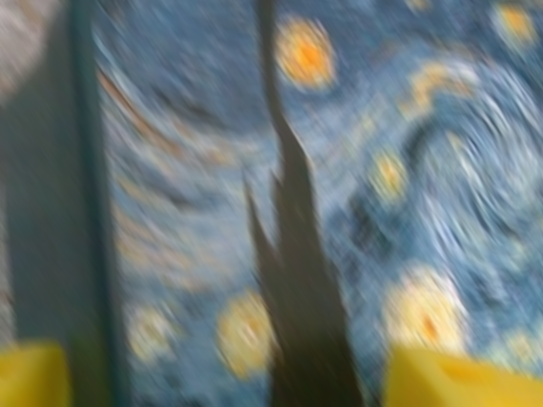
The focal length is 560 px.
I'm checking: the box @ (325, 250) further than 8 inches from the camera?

no

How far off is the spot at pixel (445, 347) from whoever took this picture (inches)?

4 inches

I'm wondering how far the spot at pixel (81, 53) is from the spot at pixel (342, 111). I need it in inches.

2 inches

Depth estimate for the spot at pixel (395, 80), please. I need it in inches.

4 inches

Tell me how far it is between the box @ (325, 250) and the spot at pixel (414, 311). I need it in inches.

1 inch

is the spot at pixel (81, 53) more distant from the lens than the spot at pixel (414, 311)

no

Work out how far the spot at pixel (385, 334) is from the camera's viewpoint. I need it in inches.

4 inches

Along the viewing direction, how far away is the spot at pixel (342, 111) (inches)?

4 inches

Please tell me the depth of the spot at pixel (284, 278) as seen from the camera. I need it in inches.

3 inches

